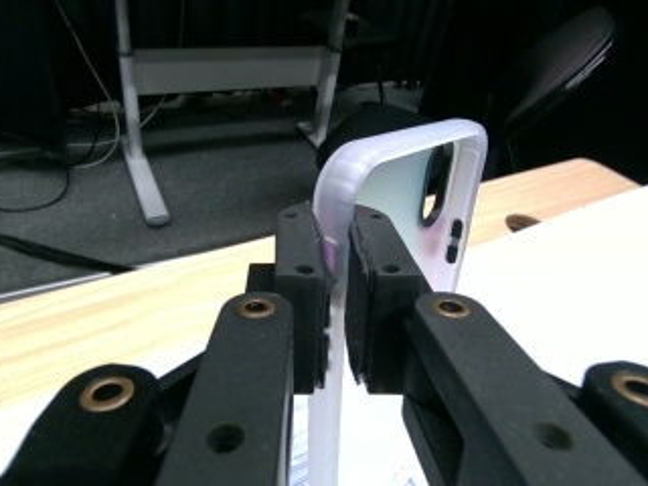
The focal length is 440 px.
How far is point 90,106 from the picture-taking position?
5.429 ft

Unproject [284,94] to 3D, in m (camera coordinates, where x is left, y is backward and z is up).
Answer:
(0.205, -2.244, 0.764)

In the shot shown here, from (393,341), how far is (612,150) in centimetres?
123.9

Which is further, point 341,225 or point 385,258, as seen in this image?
point 341,225

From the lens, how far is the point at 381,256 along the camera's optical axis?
0.09 meters

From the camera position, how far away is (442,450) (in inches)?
2.65

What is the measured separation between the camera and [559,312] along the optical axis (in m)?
0.35

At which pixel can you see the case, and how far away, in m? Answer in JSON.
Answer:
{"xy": [397, 191], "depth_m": 0.171}

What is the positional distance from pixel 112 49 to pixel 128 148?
0.39 meters

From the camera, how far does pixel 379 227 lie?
0.10 meters

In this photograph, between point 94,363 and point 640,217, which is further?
point 640,217

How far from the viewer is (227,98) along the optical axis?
2.12 meters

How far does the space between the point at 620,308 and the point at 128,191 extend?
55.69 inches

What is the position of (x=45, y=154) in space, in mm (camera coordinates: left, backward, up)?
(998, -1515, 316)

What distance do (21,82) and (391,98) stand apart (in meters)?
1.70

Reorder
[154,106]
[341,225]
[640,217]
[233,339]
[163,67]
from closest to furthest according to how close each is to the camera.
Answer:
1. [233,339]
2. [341,225]
3. [640,217]
4. [163,67]
5. [154,106]

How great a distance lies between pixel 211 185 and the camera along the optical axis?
154.2 centimetres

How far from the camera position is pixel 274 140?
6.115ft
